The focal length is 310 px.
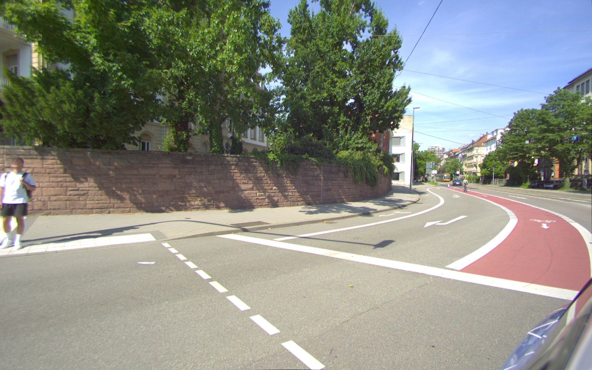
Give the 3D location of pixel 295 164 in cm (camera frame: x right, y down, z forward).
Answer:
(20, -82, 1541)

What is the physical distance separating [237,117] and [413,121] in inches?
2168

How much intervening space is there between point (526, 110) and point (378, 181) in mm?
57161

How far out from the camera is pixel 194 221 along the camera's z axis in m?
10.1

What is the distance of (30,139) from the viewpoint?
33.4 ft

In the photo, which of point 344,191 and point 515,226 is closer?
point 515,226

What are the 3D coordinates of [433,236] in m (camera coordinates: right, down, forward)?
(3.86, 1.46, 8.38)

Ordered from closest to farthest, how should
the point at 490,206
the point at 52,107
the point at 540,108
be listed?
the point at 52,107, the point at 490,206, the point at 540,108

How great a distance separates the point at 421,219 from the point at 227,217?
24.7 ft

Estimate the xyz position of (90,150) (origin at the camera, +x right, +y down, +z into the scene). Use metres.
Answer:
(-7.36, -1.11, 11.16)

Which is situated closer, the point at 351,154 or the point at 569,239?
the point at 569,239

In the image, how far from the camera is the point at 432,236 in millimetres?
8429

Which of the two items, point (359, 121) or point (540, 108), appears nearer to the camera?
point (359, 121)

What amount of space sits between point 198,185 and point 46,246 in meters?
6.32

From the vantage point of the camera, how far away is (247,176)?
13990 millimetres

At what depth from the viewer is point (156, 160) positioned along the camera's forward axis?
12041 millimetres

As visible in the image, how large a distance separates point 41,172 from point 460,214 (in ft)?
55.8

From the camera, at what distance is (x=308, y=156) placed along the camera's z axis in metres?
16.1

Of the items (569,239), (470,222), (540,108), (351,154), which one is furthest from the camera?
(540,108)

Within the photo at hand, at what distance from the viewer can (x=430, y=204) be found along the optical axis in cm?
1960

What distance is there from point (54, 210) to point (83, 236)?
4319mm

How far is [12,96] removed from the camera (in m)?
9.29

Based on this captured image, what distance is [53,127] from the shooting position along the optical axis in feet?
33.5
